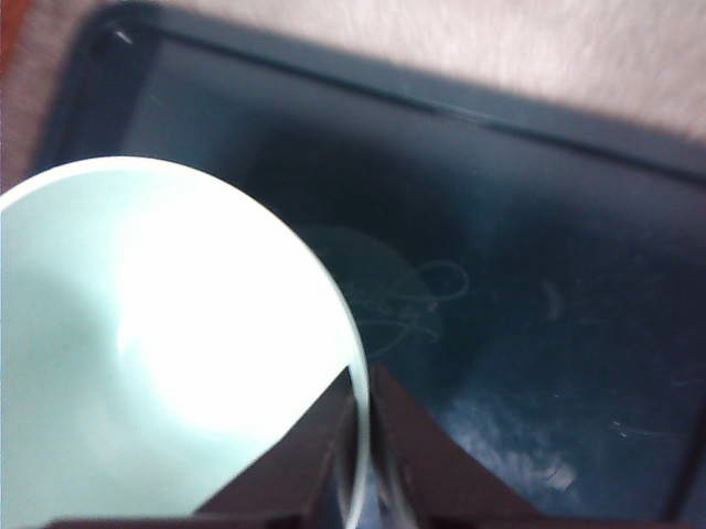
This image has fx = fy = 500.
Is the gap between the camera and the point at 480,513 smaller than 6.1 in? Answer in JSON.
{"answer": true}

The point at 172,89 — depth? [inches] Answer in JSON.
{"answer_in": 8}

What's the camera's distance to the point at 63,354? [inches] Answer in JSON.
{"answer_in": 6}

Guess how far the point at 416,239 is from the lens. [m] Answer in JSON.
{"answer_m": 0.17}

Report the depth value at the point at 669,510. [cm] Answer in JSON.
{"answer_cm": 14}

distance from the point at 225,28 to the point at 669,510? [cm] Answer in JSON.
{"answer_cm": 21}

